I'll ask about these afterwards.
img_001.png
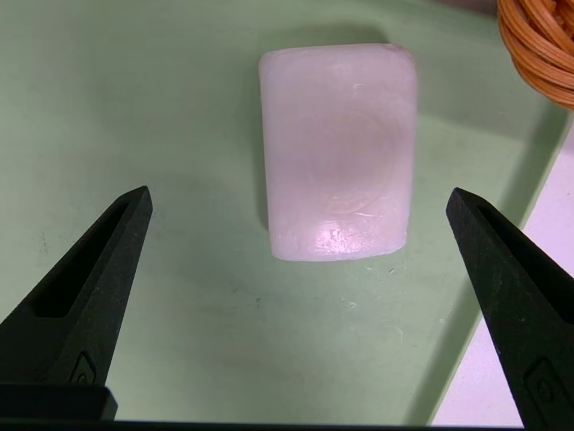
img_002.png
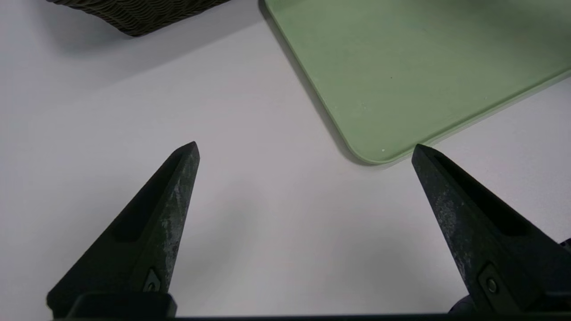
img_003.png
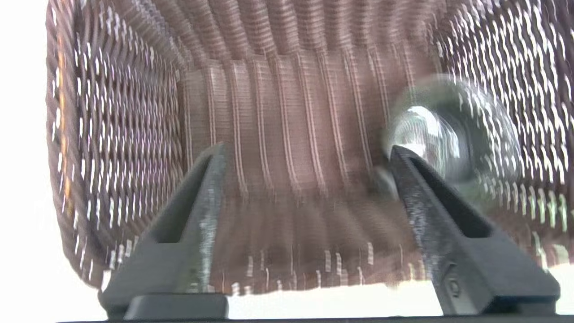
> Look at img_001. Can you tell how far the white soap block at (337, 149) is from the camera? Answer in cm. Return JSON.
{"value_cm": 15.2}
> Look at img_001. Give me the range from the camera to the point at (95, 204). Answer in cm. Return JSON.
{"value_cm": 18.1}
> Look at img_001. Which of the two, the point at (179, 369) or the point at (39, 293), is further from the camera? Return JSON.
{"value": "point at (179, 369)"}
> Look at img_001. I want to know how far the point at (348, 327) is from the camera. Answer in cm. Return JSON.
{"value_cm": 21.0}
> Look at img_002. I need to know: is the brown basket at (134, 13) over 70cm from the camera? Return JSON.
{"value": false}
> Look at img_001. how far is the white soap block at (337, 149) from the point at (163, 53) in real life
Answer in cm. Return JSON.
{"value_cm": 8.5}
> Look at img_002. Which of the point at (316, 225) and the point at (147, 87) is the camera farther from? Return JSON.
{"value": "point at (147, 87)"}
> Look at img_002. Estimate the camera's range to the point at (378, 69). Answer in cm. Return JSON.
{"value_cm": 32.7}
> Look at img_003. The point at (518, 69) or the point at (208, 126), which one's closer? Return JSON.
{"value": "point at (518, 69)"}
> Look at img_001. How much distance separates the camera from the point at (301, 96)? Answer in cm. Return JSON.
{"value_cm": 14.5}
